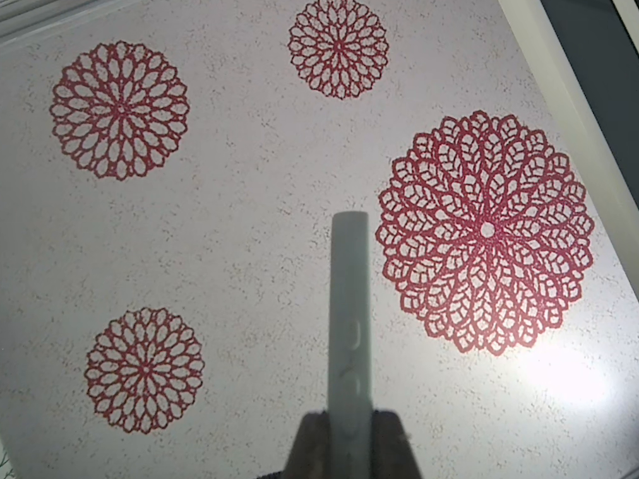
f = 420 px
Roughly how far is the spot at (362, 406) from the spot at (480, 377) in the actual scene?
A. 406 mm
B. 691 mm
Answer:
B
Would you say the phone case @ (348, 317) or the spot at (148, 53) is farther from the camera?
A. the spot at (148, 53)
B. the phone case @ (348, 317)
Answer:
A
How far into the scene is the spot at (32, 373), counting from the camera?
A. 1420 mm
B. 2980 mm
C. 6250 mm
D. 677 mm
Answer:
D
In this picture, how far from the camera is the spot at (237, 344)?
A. 690 mm
B. 358 mm
Answer:
A
Work out how far the spot at (362, 406) is from the camera's viewpoint.
A. 87 mm
B. 45 mm
C. 327 mm
D. 169 mm
Answer:
A
Let me know the depth of the spot at (55, 103).
A. 427 mm
B. 676 mm
C. 270 mm
D. 1070 mm
Answer:
B
Find the depth of the spot at (453, 364).
A. 702 mm
B. 452 mm
Answer:
A
What is the true 3D distance from the phone case @ (348, 317) to the spot at (55, 103)?
A. 1600 mm
B. 745 mm
Answer:
B
